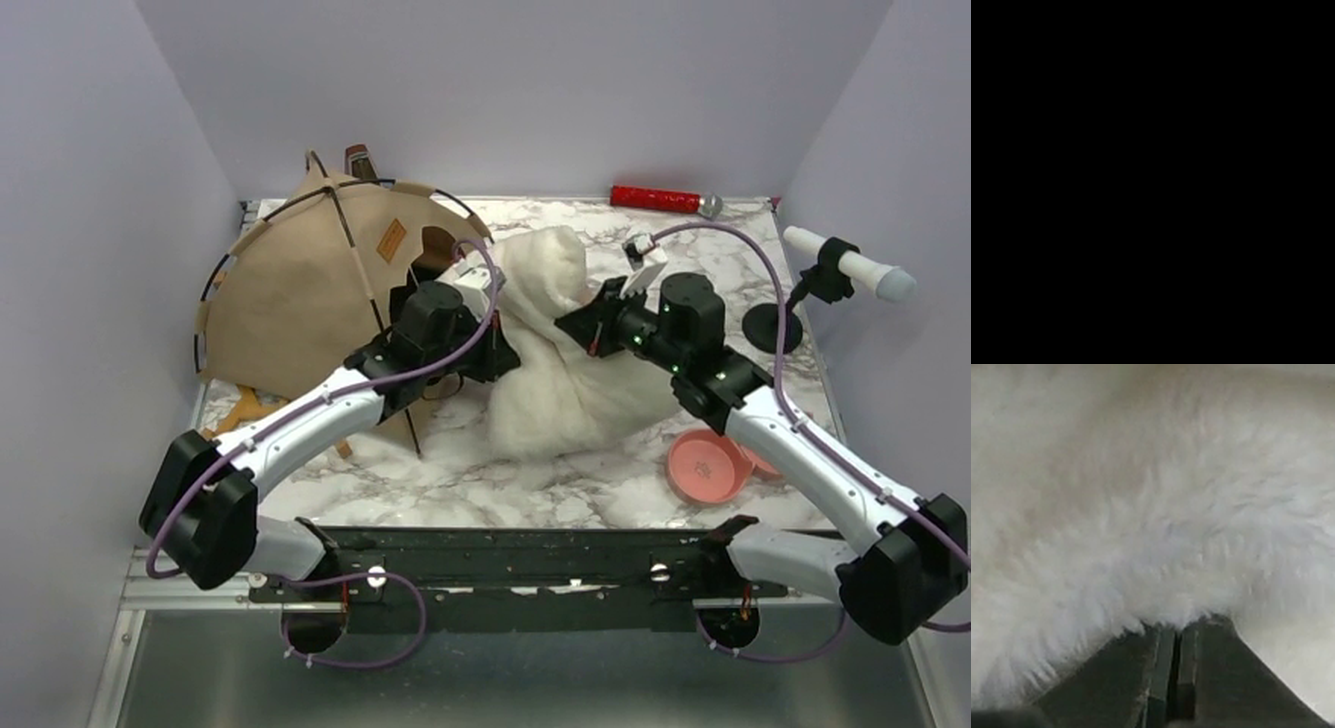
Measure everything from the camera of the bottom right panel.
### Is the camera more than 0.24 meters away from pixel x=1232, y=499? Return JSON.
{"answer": false}

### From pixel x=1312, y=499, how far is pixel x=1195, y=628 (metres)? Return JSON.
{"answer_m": 0.029}

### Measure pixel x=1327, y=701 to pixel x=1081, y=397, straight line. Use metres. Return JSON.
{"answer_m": 0.069}

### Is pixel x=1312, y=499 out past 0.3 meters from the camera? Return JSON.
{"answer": false}

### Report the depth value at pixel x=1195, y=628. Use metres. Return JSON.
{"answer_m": 0.113}

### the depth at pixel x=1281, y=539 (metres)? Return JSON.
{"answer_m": 0.115}

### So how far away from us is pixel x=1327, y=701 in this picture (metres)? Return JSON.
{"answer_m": 0.122}

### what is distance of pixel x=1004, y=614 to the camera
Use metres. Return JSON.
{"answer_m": 0.112}

